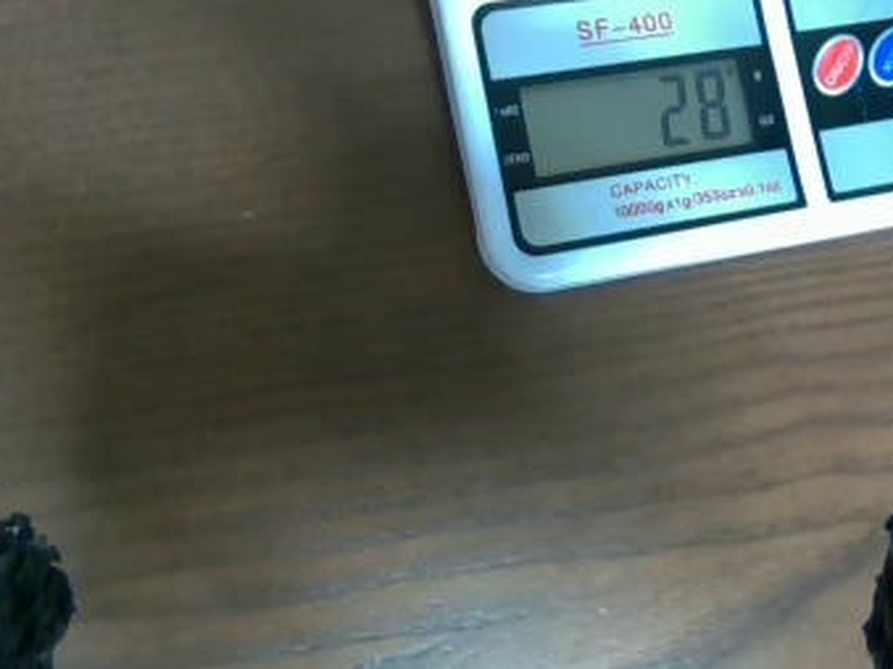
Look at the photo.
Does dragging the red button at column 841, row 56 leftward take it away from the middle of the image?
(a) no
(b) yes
(a)
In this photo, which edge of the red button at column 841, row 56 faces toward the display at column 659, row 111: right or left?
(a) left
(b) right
(a)
